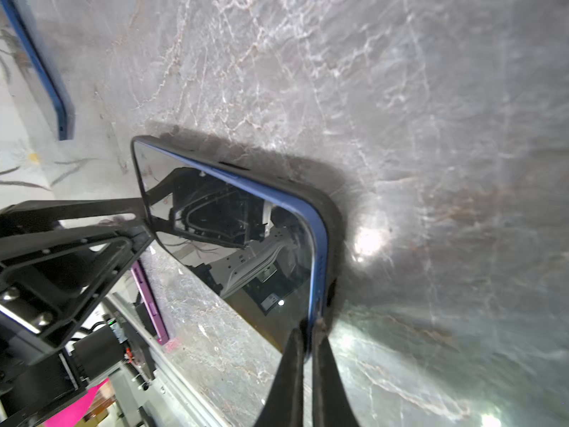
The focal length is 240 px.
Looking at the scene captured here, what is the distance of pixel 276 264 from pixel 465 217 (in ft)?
0.229

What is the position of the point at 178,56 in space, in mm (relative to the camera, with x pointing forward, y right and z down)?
(120, -51, -72)

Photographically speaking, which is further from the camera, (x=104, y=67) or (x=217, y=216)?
(x=104, y=67)

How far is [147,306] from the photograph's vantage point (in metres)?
0.289

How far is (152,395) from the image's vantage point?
1.665 feet

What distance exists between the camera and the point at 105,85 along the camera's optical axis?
7.51 inches

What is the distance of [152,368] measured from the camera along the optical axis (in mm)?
407

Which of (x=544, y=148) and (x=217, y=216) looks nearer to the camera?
(x=544, y=148)

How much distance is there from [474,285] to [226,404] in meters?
0.257

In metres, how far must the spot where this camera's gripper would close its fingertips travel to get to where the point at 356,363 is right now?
0.030

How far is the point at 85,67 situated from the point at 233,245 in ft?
0.655

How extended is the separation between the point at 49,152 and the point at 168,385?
399mm

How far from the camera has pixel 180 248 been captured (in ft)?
0.556

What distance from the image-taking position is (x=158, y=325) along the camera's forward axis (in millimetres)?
297

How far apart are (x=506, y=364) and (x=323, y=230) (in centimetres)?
6.4

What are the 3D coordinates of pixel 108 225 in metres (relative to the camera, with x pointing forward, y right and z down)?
(0.166, -0.111, 0.007)

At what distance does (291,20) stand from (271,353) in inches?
6.23

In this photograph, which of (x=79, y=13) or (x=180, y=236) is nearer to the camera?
(x=180, y=236)

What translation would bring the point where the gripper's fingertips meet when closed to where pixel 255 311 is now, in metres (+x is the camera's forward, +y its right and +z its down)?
(0.035, -0.023, 0.001)

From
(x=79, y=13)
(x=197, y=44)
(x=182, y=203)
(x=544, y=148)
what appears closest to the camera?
(x=544, y=148)

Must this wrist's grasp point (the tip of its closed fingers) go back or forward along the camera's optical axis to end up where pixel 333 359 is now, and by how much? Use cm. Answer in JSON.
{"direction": "back", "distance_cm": 1.9}

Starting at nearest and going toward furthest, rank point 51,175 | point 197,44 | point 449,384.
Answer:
point 449,384
point 197,44
point 51,175

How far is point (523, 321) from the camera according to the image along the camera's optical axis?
5.8 centimetres

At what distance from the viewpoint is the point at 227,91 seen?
105 millimetres

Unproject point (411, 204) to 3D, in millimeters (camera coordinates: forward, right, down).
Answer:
(68, 38, -3)

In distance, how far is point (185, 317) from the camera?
9.59 inches

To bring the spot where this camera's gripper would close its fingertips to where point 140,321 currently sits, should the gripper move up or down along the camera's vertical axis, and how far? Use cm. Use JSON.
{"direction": "down", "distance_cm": 9.9}
